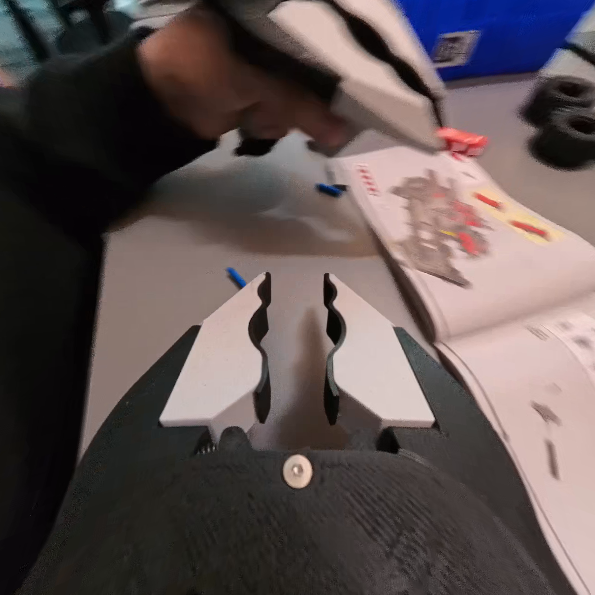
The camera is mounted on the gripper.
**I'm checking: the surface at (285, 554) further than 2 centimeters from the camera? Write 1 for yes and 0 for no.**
1

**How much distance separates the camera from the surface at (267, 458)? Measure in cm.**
5.2

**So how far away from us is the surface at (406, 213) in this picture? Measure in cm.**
21.5

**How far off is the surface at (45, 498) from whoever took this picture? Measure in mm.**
137

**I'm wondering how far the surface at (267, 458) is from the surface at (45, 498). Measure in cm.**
17.6

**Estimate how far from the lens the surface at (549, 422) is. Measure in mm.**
141

